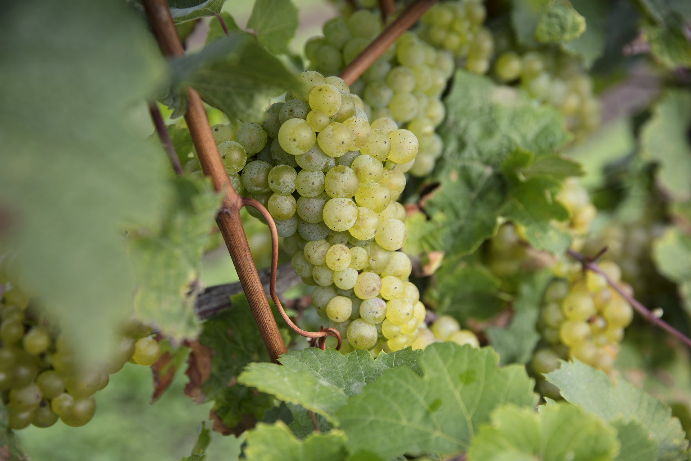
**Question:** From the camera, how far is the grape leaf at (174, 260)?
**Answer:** The grape leaf at (174, 260) sits about 0.25 m away.

